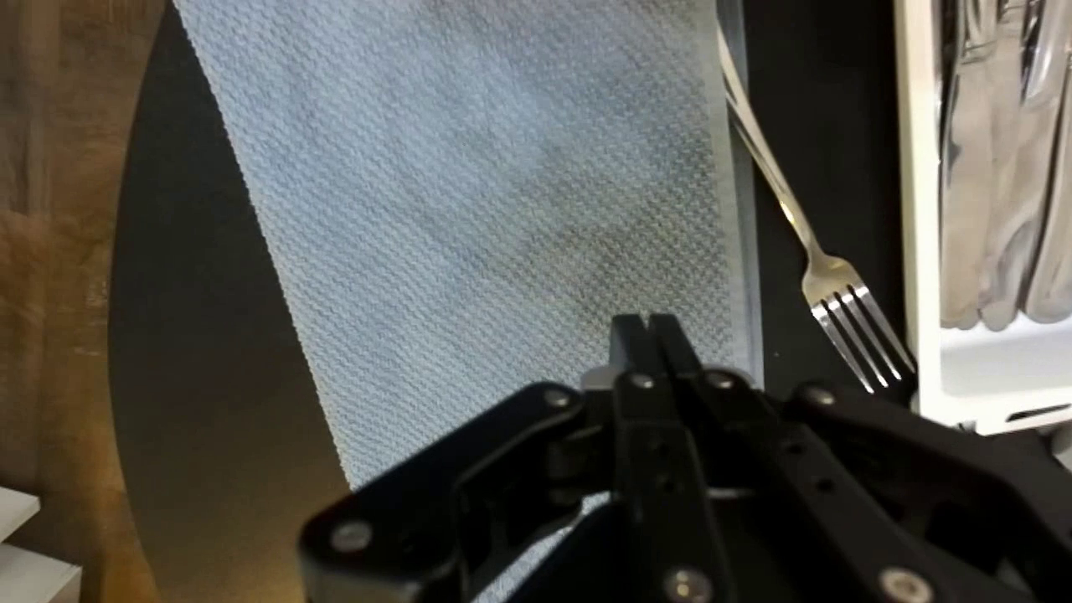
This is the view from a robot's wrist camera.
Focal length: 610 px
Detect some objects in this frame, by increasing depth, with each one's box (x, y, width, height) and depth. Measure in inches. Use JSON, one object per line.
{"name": "silver knife", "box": [940, 0, 57, 328], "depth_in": 9.7}
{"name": "white cutlery tray", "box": [893, 0, 179, 435], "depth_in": 10.3}
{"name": "light blue cloth", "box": [177, 0, 583, 487], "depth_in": 10.4}
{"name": "silver fork", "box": [717, 28, 198, 365], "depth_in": 11.0}

